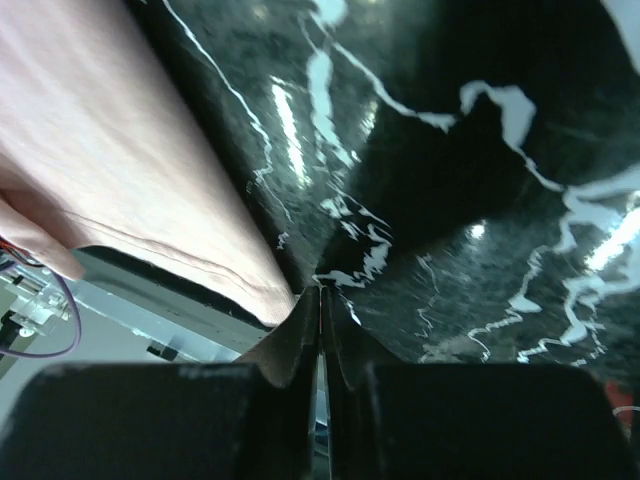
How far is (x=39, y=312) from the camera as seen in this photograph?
117.5 cm

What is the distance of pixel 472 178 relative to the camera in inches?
2.78

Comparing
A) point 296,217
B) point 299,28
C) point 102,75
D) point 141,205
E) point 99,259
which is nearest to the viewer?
point 299,28

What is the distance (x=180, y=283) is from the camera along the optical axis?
268 mm

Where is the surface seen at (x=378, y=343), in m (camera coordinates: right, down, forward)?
(0.013, 0.023, 0.091)

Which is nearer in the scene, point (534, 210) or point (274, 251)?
point (534, 210)

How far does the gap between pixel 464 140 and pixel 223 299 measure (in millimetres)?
219

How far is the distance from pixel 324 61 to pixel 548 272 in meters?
0.063

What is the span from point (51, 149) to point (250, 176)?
0.073 meters

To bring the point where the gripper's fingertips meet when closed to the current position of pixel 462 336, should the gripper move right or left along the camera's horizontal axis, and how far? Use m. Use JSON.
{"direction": "right", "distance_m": 0.048}

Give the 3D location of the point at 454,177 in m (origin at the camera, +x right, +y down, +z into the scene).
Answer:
(0.024, -0.012, 0.072)

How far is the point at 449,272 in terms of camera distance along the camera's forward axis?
10.1 cm

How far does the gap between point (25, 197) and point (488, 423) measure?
0.213m

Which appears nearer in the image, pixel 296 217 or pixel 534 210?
pixel 534 210

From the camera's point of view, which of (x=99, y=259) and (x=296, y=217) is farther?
(x=99, y=259)

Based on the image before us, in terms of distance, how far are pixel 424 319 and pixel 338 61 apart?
0.309 feet

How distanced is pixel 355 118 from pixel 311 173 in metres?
0.023

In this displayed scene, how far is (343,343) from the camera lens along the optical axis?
0.091 m

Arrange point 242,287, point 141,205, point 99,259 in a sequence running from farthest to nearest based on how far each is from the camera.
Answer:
point 99,259
point 242,287
point 141,205

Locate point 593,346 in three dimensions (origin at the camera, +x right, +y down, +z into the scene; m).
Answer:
(0.070, 0.026, 0.100)

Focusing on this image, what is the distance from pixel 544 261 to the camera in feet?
0.266

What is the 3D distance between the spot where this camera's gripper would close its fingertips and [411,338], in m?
0.040

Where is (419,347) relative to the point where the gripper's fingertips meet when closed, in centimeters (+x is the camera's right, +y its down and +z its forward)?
(4.0, 2.2, 0.9)

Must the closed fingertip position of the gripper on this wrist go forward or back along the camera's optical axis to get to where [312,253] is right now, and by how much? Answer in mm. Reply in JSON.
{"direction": "back", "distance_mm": 24}

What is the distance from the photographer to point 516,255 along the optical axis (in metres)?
0.083

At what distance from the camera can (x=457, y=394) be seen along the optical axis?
3.3 centimetres

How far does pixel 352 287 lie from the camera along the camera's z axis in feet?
0.444
